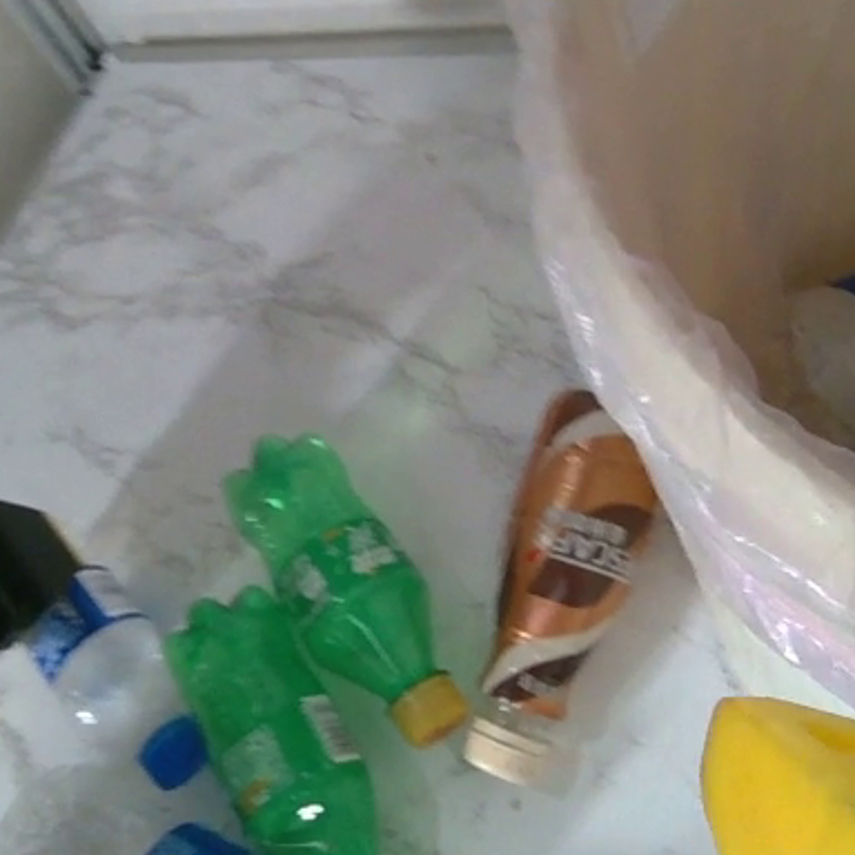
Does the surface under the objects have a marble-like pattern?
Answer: Yes, it is whitish with grey marble-like veins.
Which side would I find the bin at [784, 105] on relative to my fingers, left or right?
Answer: Relative to my fingers, the bin at [784, 105] is on my right.
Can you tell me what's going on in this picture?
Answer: Several empty-looking plastic bottles lie on a pale marble-patterned surface beside a container lined with a clear plastic bag.
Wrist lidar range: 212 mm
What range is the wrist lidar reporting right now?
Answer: The wrist lidar is reporting 212 mm.
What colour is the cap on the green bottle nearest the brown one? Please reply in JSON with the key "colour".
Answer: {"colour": "yellow"}
